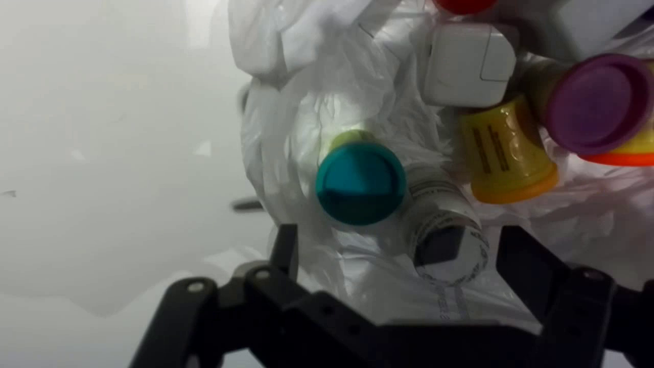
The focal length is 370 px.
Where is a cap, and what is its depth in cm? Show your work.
Position in the image: (359, 179)
Opposite edges: (316, 183), (405, 183)
Size in the image = 405 - 316 = 89 px
Physical size ≈ 5.0 cm
Distance from the camera = focal length · physical size / size in the image = 370 · 5.0 / 89 = 20.8 cm
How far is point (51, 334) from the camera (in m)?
0.352
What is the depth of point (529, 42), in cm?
20.6
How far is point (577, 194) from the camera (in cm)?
25.8
